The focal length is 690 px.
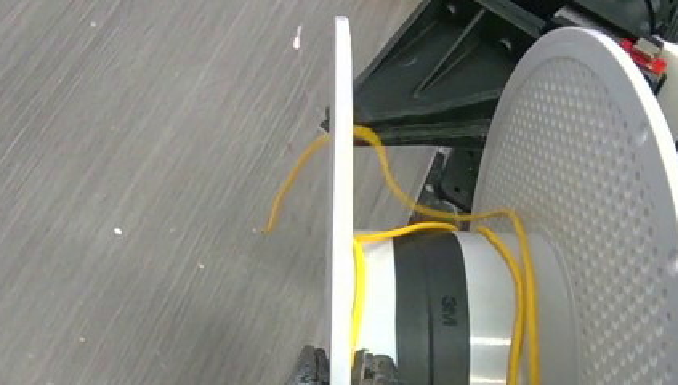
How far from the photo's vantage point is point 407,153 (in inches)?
23.82

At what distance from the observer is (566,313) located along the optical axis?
0.17 m

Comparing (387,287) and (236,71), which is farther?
(236,71)

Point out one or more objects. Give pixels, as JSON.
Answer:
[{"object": "yellow wire", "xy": [411, 228]}]

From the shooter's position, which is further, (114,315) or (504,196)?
(114,315)

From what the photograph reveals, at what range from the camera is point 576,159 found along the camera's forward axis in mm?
174

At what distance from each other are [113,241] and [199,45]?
7.30 inches

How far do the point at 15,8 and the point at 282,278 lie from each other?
0.29m

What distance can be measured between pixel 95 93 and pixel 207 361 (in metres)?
0.22

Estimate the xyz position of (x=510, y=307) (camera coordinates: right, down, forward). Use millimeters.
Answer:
(45, 30, 177)

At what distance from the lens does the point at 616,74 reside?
159 mm

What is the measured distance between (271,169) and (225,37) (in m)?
0.12

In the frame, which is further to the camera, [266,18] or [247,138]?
[266,18]

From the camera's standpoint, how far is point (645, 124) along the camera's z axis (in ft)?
0.47

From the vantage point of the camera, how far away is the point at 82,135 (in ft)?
1.70

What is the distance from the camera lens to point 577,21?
285 mm

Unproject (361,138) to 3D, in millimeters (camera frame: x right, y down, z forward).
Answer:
(10, -23, 306)

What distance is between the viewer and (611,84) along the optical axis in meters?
0.16
